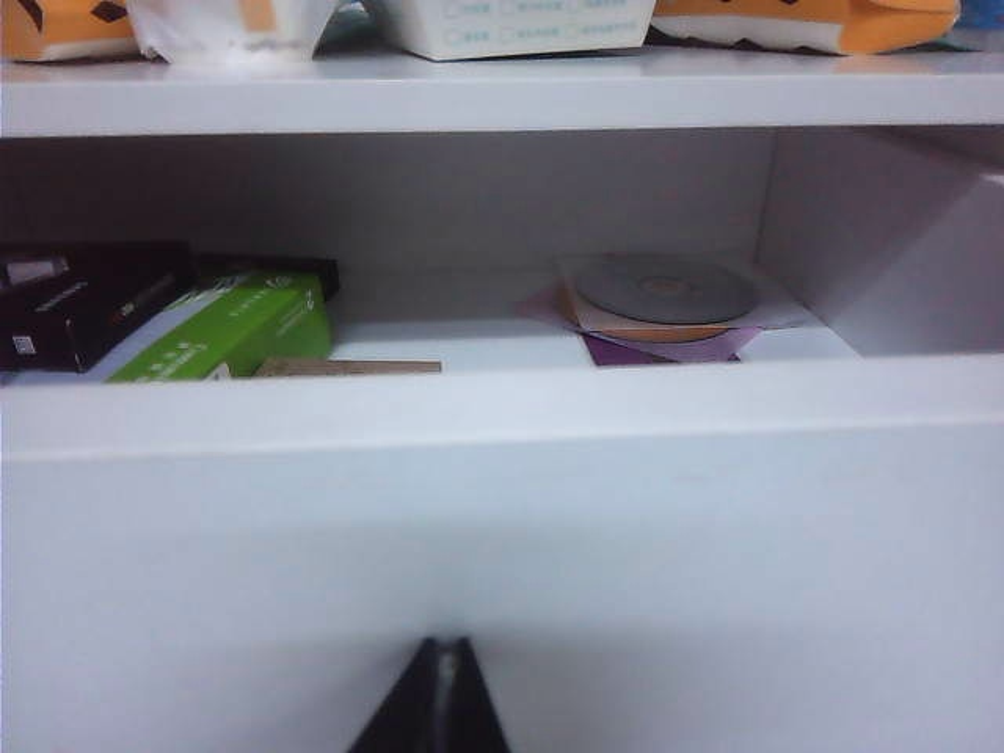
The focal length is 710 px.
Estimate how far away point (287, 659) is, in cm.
9.6
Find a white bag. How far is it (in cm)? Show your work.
Location: (217, 32)
Edge pixels: (137, 33), (320, 33)
Size in pixels = 320 - 137 = 183 px
Real size: about 7.5 cm
Distance from the camera = focal length * real size / size in pixels = 710 * 7.5 / 183 = 29.1 cm
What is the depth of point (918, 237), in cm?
34.5
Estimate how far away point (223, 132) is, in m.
0.26
